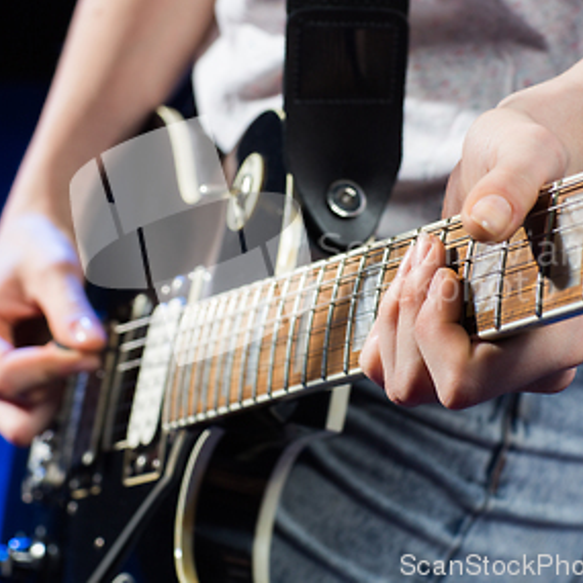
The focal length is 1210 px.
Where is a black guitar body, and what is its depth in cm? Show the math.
Pixel: (162, 477)
Edges: (80, 579), (281, 125)
Size in the image = √((281 − 80)² + (579 − 125)²) = 497 px
True size ≈ 25.5 cm
Depth = focal length × true size / size in the image = 1210 × 25.5 / 497 = 62.1 cm
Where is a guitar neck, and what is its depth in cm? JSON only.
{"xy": [500, 283], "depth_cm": 43.9}
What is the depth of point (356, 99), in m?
0.590
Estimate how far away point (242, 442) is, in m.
0.593
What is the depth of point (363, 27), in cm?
58.9
